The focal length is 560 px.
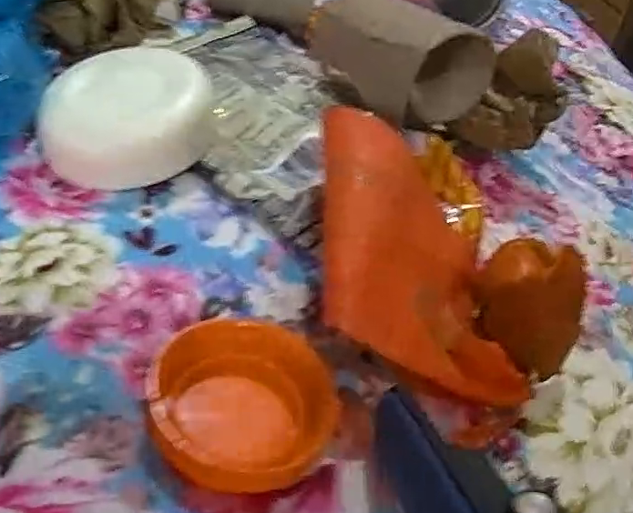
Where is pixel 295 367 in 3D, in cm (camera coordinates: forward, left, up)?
(12.9, 0.4, -2.6)

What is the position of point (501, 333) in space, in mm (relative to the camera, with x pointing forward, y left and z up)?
(143, -50, -20)

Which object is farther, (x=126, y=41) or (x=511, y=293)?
(x=126, y=41)

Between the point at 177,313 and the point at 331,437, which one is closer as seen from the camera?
the point at 331,437

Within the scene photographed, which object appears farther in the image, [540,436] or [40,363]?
[540,436]

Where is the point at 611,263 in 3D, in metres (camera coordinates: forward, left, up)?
(0.203, -0.120, -0.004)

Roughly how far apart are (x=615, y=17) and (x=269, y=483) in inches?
92.23

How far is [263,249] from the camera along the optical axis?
0.528ft

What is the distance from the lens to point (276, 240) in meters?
0.16

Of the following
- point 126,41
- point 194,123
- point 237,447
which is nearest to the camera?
point 237,447

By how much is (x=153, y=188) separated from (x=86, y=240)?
0.03m

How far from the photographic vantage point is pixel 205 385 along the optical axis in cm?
12.4

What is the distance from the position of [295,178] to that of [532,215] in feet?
0.32

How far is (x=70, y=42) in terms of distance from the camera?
193mm

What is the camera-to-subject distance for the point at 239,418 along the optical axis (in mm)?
121

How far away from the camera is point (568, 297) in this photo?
13.6cm

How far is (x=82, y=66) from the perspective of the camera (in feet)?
0.57

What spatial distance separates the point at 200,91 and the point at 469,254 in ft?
0.32

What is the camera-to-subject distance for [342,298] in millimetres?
125

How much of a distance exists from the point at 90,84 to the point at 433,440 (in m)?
0.15

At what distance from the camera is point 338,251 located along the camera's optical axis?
133 millimetres

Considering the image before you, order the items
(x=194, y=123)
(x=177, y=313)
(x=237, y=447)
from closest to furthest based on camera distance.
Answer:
(x=237, y=447)
(x=177, y=313)
(x=194, y=123)

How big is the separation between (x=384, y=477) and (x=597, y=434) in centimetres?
7.2
